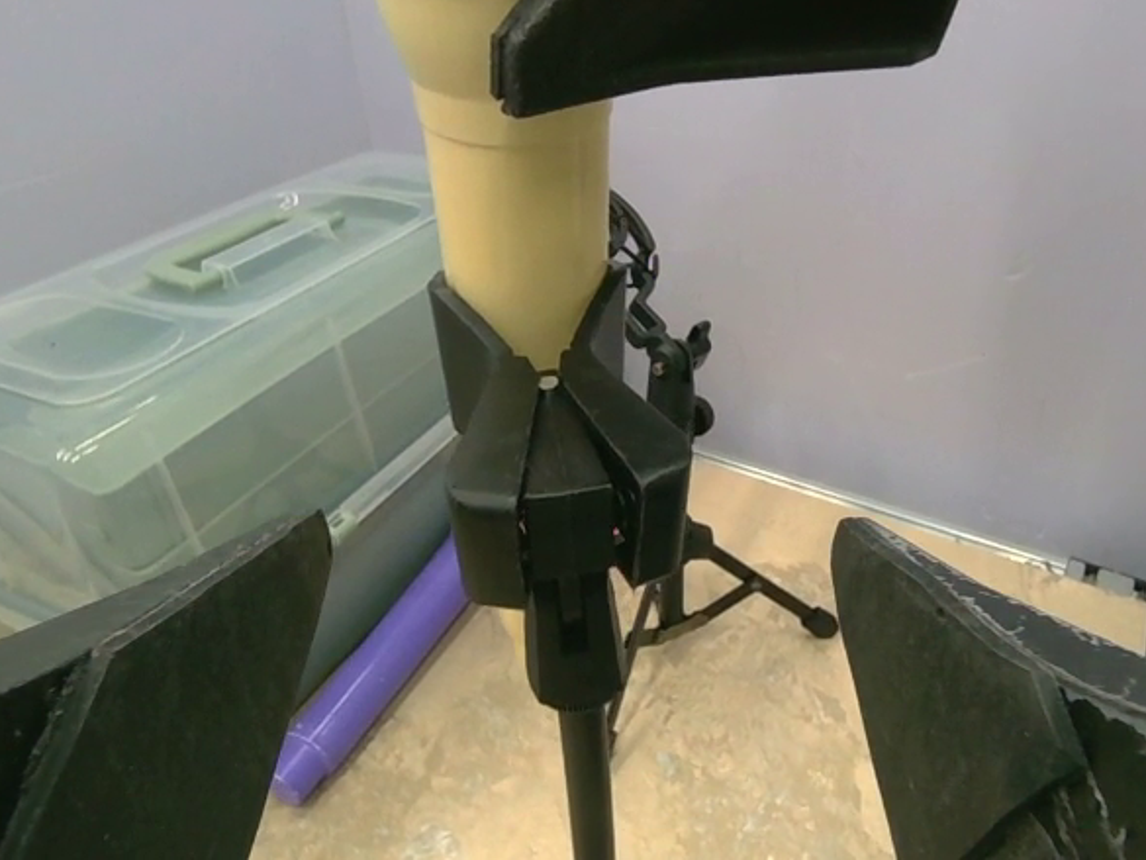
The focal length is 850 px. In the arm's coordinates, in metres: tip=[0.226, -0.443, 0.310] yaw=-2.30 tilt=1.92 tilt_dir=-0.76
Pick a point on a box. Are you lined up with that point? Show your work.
Box: at (173, 398)
Where the gripper would land, going straight down: (578, 533)
Error right in the picture: about -0.189 m
Error up in the picture: about 0.201 m
Picture right, in the arm's axes = (cos(yaw), sin(yaw)) = (cos(-2.30), sin(-2.30)) = (-0.666, -0.746)
Picture up, in the arm's axes = (-sin(yaw), cos(yaw)) = (0.746, -0.666)
Move = error right * picture right + error up * picture up = -0.189 * (-0.666, -0.746) + 0.201 * (0.746, -0.666) = (0.276, 0.007) m
New position = tip + move = (0.226, -0.443) + (0.276, 0.007) = (0.502, -0.436) m
Distance to move = sqrt(0.276^2 + 0.007^2) = 0.276 m
Lined up (within 0.02 m)? 0.276 >= 0.02, so no
